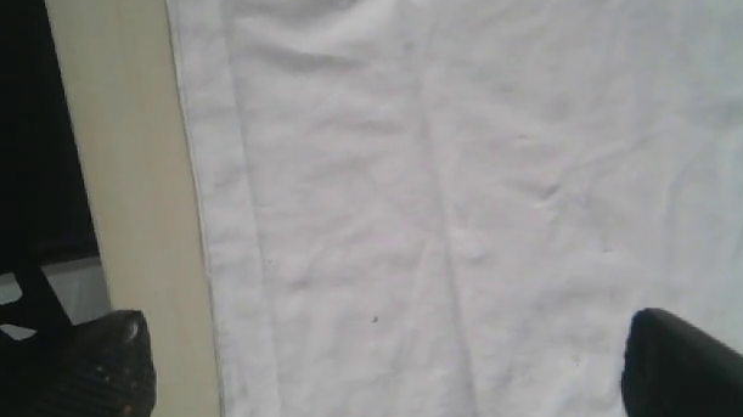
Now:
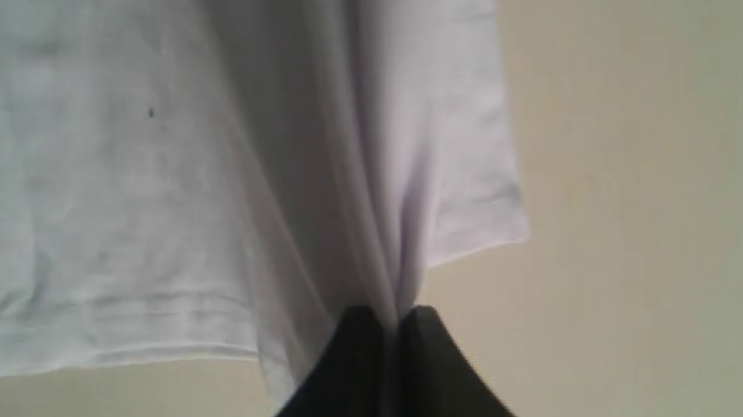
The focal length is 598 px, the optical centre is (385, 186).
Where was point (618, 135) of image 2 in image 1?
out of view
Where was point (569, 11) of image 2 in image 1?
out of view
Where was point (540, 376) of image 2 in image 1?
out of view
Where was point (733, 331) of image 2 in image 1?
out of view
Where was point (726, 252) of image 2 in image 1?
out of view
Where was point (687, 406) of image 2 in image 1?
out of view
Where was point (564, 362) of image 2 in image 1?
out of view
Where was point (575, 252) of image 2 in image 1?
out of view
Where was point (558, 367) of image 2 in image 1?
out of view
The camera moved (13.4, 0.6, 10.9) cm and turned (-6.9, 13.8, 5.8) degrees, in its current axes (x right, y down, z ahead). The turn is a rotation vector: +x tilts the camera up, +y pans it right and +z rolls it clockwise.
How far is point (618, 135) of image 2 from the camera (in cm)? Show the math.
Match in image 1: out of view, so can't triangulate
Estimated depth ~ 29.3 cm
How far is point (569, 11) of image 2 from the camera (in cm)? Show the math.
Match in image 1: out of view, so can't triangulate
Estimated depth ~ 27.2 cm
